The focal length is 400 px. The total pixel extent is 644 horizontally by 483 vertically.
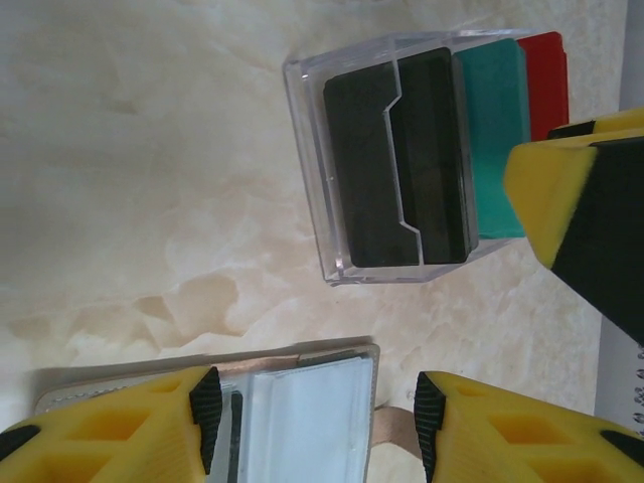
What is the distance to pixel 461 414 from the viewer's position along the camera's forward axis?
69mm

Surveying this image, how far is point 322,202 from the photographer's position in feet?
0.64

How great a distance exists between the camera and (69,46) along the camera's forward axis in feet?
0.40

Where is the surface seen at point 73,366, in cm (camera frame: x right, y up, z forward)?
(-7.9, -4.0, 12.8)

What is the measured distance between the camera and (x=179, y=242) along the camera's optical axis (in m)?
0.15

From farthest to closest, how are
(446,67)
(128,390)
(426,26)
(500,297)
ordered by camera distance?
(500,297), (426,26), (446,67), (128,390)

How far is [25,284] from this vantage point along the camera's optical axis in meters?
0.12

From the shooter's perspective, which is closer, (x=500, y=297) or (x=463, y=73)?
(x=463, y=73)

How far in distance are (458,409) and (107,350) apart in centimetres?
11.6

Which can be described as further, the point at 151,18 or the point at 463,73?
the point at 463,73

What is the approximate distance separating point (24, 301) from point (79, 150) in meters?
0.05

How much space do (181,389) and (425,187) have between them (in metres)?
0.13

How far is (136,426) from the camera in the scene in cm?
7.1

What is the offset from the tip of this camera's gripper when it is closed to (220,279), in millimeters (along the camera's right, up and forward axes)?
(-39, 20, 67)

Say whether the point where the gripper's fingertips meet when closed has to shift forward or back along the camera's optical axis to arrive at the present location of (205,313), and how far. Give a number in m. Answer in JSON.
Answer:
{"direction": "forward", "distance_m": 0.063}

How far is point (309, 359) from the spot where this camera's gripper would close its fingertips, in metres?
0.10

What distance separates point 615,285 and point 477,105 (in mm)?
104

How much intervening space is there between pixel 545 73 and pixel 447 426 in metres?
0.18

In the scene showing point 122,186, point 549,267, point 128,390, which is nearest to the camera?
point 128,390

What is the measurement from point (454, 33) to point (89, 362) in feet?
0.91

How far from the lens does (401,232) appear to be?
0.18 metres

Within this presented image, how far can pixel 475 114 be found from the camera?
17.6cm

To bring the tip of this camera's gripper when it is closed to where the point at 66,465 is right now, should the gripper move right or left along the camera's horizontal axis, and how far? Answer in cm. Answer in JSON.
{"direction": "left", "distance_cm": 3.8}

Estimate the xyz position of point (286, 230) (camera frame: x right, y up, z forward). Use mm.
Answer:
(-13, 6, 181)

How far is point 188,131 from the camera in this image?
148mm

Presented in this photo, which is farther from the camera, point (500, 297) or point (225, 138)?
point (500, 297)

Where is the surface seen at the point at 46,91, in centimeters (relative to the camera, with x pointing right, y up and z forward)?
(-8.2, 4.7, 11.9)
